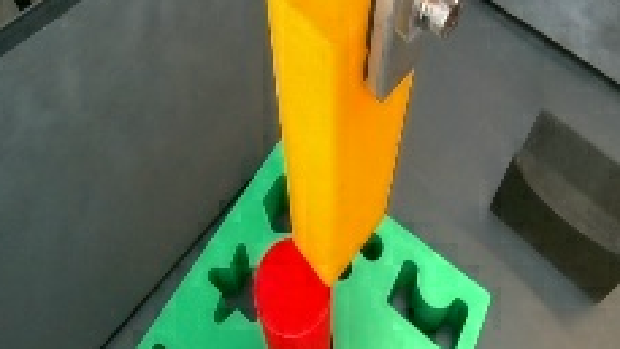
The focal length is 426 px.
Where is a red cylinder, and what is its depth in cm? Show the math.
Location: (296, 312)
Edge pixels: (258, 315), (332, 315)
Size in the image = 332 - 258 = 74 px
Actual size ≈ 4.5 cm
Depth = focal length × actual size / size in the image = 426 × 4.5 / 74 = 25.9 cm
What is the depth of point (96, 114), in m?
0.390
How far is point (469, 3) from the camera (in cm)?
62.0
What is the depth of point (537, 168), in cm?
47.6
